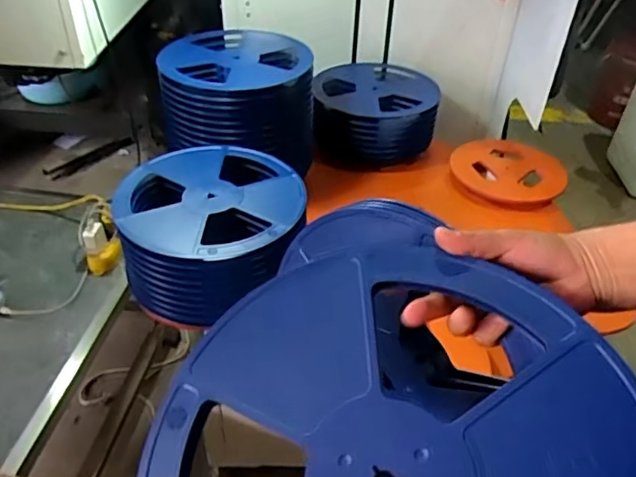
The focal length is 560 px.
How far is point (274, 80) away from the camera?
3.456 feet

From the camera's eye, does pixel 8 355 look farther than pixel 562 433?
Yes

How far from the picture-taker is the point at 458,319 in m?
0.400

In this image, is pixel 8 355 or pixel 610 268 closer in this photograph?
pixel 610 268

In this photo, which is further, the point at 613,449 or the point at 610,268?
the point at 610,268

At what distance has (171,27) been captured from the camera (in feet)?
5.999

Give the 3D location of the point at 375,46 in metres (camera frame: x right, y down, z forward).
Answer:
(0.152, -0.507, 1.480)

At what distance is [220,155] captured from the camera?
101.9 centimetres

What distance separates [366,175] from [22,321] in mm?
761

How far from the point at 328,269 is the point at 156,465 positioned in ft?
0.598

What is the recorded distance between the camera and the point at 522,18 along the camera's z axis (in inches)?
51.22

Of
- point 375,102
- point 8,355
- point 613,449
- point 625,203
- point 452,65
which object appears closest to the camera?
point 613,449

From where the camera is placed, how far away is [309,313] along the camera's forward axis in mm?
416

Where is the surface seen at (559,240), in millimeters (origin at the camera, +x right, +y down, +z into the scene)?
(178, 1, 414)

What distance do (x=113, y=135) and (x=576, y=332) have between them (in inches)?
79.27

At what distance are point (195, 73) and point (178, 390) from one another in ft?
2.617

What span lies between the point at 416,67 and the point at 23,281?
1.046 meters

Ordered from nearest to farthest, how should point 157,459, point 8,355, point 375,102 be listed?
point 157,459
point 8,355
point 375,102

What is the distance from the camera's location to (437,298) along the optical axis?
41.0 centimetres

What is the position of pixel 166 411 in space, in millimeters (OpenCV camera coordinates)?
(-107, 122, 394)

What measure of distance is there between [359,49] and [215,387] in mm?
1235

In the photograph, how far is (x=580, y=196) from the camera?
6.515 ft

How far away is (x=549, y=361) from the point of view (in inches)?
14.11
